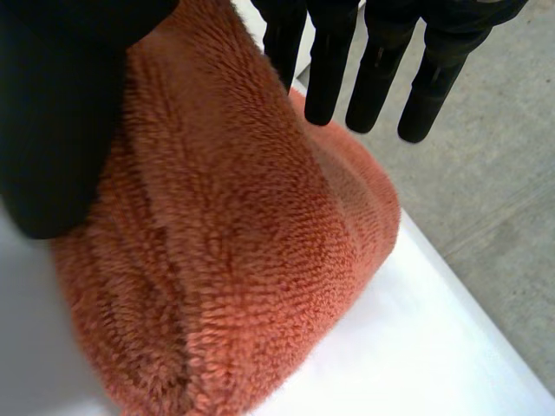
**Question:** What's the camera's distance to the point at (512, 211), in inches? Reply in plain English.
**Answer:** The distance from the camera to the point at (512, 211) is 22.3 in.

**Question:** Range to the point at (486, 58), in inches? Reply in plain English.
**Answer:** In this image, the depth of the point at (486, 58) is roughly 24.9 in.

**Question:** Give the depth of the point at (381, 387) relative to the camera. Answer in inches. Reply in plain English.
**Answer:** The distance from the camera to the point at (381, 387) is 6.7 in.

**Question:** Pick the farther one: the point at (528, 317) or the point at (463, 93). Reply in plain English.
**Answer:** Between the point at (528, 317) and the point at (463, 93), the greater distance from the camera belongs to the point at (463, 93).

**Question:** what depth is the point at (525, 267) at
Answer in inches. Reply in plain English.
**Answer:** From the lens, the point at (525, 267) is about 21.4 in away.

**Question:** How much distance separates the camera from the point at (504, 35), in inches? Reply in plain English.
**Answer:** Measured from the camera, the point at (504, 35) is 24.5 in away.

